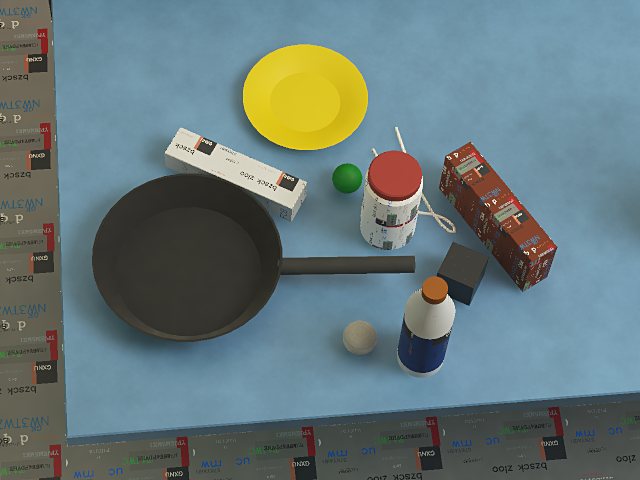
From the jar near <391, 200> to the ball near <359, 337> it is 0.17 m.
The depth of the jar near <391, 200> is 2.11 m.
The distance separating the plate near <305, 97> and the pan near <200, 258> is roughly 0.28 m.
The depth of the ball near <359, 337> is 2.12 m.
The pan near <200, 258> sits 2.21 m from the camera.
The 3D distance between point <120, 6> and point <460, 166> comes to 0.55 m.
